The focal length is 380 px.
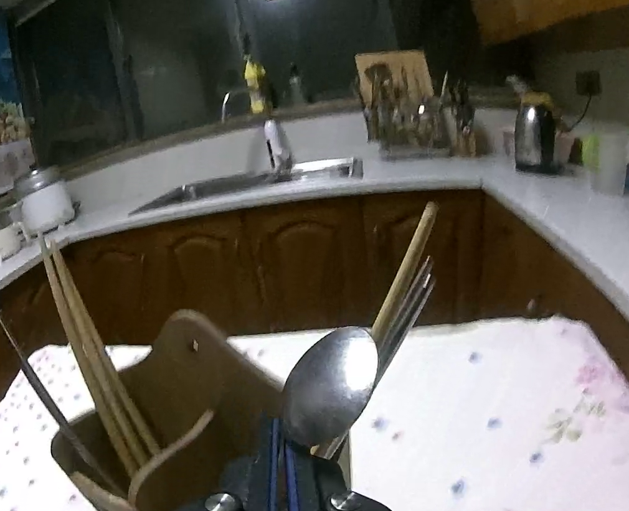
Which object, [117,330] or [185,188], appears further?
[185,188]

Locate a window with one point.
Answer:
[174, 25]

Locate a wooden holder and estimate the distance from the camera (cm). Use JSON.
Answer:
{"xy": [199, 393], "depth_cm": 17.4}

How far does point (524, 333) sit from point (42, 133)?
243.0cm

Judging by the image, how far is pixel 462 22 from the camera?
1440mm

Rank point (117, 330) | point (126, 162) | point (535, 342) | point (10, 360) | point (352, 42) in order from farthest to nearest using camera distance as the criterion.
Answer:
point (126, 162), point (352, 42), point (117, 330), point (10, 360), point (535, 342)

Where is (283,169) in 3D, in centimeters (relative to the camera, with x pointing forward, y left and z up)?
(150.9, 11.9, 34.6)

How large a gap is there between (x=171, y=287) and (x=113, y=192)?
0.827 meters

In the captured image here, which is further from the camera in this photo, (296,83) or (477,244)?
(296,83)

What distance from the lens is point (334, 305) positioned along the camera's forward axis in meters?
1.230

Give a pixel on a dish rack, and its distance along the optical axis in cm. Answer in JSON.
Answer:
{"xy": [417, 131], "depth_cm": 136.3}

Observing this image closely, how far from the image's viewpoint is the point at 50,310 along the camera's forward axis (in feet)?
3.618

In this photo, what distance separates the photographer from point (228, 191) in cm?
132.5

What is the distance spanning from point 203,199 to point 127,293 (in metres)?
0.462

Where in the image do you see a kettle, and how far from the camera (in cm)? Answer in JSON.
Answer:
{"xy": [537, 140], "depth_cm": 99.4}

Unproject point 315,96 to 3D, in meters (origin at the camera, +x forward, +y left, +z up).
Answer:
(1.637, -0.018, 0.726)

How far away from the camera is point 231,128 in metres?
1.589

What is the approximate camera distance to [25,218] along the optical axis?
133.4cm

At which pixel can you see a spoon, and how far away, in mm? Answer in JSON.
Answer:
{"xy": [333, 393], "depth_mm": 94}

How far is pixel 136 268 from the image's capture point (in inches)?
49.20

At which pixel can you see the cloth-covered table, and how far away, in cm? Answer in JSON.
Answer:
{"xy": [517, 461], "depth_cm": 24.6}

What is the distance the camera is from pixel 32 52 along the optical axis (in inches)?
62.62

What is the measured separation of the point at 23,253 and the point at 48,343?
1.240ft
